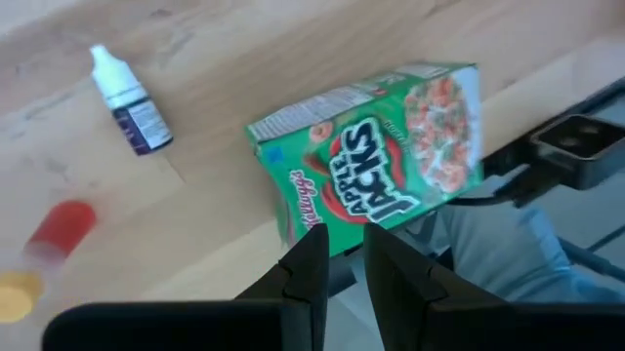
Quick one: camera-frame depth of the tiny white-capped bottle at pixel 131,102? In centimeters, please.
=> 13.8 cm
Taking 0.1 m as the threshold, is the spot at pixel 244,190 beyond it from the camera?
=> yep
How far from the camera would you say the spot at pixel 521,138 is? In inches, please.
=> 9.4 in
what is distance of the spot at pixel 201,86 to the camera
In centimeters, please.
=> 16.1 cm
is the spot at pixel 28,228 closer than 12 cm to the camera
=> nope
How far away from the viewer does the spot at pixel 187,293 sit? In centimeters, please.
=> 20.5 cm
